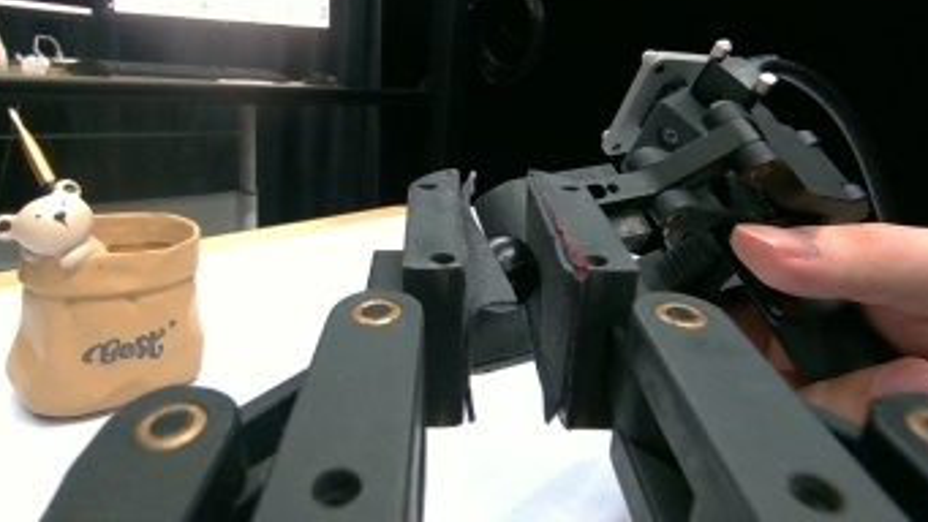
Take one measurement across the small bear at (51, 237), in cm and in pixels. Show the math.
Physical size ≈ 3.2 cm
Edge pixels: (31, 201), (69, 270)
Size in pixels = sqrt((69 - 31)^2 + (270 - 201)^2) = 79 px
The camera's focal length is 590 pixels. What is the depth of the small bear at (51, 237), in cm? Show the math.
Depth = focal length * physical size / size in pixels = 590 * 3.2 / 79 = 23.9 cm
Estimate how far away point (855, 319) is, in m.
0.18
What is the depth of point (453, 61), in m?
1.60
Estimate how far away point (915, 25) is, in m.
0.94
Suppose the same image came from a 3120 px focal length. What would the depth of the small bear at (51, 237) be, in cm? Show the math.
Depth = focal length * physical size / size in pixels = 3120 * 3.2 / 79 = 126.4 cm
